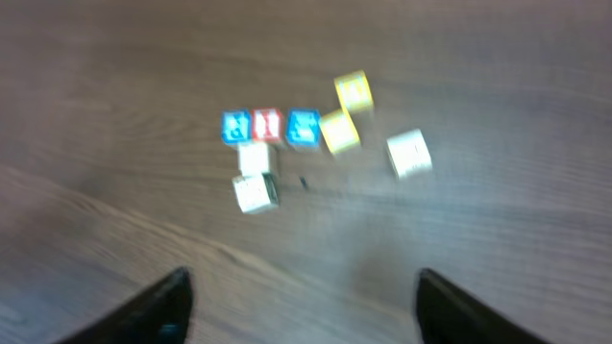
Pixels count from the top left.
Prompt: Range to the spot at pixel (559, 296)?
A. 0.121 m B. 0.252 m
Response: B

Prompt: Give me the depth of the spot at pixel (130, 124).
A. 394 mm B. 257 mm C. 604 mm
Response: A

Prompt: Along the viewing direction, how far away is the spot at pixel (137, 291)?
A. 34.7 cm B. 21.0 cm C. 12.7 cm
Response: A

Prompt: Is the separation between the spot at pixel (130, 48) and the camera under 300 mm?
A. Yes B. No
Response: B

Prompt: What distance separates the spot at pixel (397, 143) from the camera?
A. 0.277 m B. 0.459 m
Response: A

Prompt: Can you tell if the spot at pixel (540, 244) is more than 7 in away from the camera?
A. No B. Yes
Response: B

